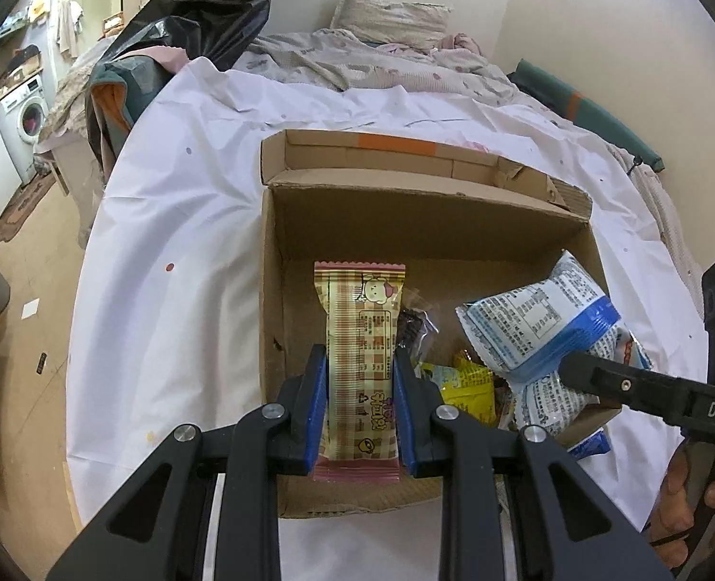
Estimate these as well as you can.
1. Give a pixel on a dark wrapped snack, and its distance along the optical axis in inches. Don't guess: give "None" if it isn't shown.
<412, 329>, 9.6 inches
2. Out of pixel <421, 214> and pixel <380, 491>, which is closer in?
pixel <380, 491>
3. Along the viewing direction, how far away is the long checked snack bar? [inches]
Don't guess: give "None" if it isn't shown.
4.5 inches
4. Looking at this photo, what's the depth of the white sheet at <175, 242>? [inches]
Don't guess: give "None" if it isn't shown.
11.1 inches
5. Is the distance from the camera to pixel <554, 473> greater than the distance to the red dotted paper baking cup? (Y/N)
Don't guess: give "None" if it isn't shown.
None
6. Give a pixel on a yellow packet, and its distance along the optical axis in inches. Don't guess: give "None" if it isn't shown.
<471, 391>, 7.7 inches
